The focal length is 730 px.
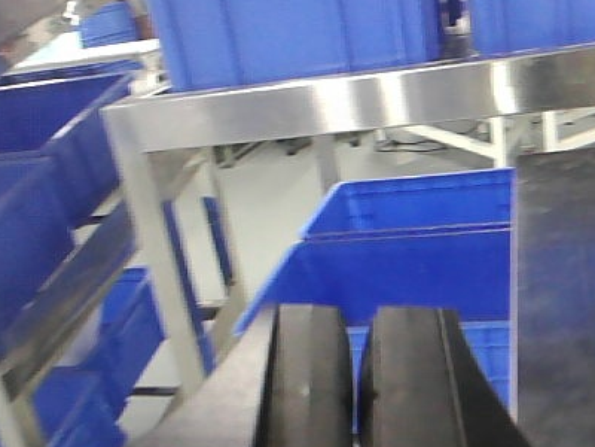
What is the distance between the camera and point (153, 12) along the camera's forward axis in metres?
0.839

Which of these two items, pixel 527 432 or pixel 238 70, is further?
pixel 238 70

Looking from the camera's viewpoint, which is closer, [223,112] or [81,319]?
[223,112]

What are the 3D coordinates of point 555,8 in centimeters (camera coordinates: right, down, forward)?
(27.0, -22.5, 75.2)

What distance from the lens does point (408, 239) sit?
1.285m

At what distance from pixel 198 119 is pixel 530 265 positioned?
0.447 meters

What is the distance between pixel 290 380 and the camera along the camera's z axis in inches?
3.86

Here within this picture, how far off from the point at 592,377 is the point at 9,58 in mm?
922

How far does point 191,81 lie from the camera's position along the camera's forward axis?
87.5cm

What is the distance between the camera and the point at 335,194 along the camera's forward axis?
154.1 cm

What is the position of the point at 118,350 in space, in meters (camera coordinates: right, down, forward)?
(-0.350, 0.249, 1.477)

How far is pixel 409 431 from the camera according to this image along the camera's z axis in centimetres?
8.5

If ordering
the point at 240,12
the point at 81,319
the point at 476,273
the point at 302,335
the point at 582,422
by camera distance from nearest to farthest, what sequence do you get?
the point at 302,335, the point at 582,422, the point at 240,12, the point at 81,319, the point at 476,273

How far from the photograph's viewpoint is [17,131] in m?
1.692

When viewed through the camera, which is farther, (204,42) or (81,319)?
(81,319)

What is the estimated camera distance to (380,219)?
161.3 centimetres

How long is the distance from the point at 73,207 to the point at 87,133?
161mm

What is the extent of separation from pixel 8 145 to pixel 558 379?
58.19 inches

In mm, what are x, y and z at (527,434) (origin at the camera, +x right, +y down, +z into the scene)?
(116, 106, 373)

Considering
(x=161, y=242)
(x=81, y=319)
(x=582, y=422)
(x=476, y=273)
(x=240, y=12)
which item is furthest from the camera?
(x=476, y=273)

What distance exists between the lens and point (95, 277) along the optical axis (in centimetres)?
121.9

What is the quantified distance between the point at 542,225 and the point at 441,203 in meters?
0.991

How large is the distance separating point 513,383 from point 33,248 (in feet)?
2.974
